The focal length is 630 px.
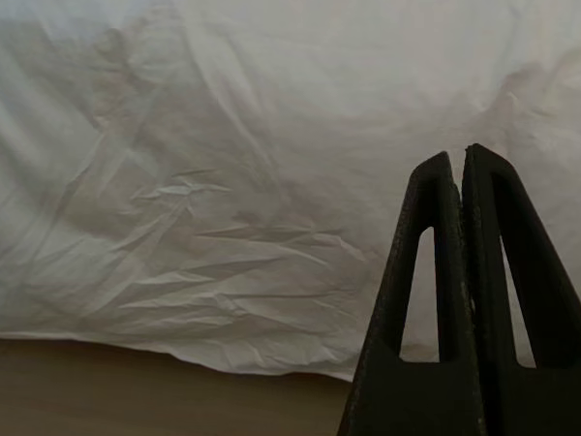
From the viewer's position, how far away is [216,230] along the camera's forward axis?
584 mm

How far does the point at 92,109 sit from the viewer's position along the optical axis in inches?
22.62

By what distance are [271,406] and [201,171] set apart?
45.1cm

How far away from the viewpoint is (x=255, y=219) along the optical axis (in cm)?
56.0

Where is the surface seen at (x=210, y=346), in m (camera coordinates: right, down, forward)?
(-0.078, 0.131, 0.681)

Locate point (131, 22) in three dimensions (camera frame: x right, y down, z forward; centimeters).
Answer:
(-12.6, -15.8, 54.2)

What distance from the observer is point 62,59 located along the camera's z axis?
567 mm

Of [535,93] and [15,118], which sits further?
[15,118]

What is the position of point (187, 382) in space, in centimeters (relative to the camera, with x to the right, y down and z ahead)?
(-13.8, 22.8, 93.0)

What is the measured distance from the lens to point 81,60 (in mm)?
561

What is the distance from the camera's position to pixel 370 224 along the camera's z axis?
0.513 metres

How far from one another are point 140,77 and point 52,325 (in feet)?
0.932

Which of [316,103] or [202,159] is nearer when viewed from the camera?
[316,103]

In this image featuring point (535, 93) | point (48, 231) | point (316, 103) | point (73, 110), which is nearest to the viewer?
point (535, 93)

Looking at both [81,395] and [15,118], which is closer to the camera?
[15,118]

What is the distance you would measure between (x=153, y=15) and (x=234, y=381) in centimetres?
54.9

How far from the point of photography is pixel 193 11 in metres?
0.531

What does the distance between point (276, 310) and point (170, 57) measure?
0.247 m

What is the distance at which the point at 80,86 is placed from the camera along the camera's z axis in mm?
570

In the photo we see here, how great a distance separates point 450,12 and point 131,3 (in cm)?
26.0

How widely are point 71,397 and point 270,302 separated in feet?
1.477

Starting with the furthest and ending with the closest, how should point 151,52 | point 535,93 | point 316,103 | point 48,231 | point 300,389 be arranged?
point 300,389 → point 48,231 → point 151,52 → point 316,103 → point 535,93

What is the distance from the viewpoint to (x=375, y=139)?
0.488 m
